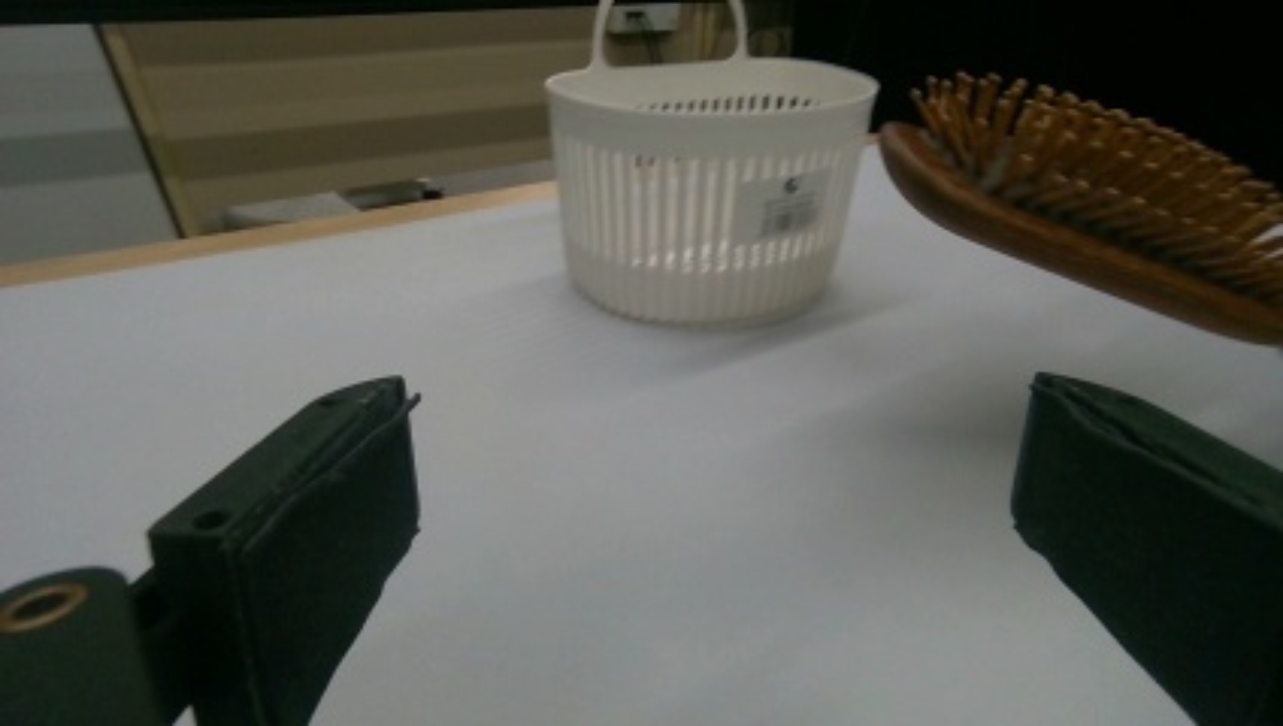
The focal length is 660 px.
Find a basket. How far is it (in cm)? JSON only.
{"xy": [706, 189], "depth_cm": 27.4}
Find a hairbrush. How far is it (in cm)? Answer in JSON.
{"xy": [1093, 213], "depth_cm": 17.8}
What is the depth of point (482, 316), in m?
0.326
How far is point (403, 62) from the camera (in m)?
1.294
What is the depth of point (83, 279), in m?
0.350
